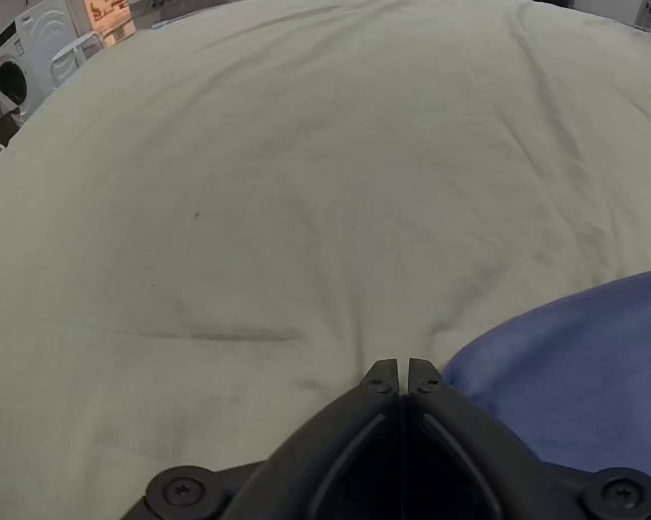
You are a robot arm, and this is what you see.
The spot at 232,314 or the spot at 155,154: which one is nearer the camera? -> spot at 232,314
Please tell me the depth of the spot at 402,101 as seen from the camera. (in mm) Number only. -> 231
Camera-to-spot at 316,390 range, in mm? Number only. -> 127
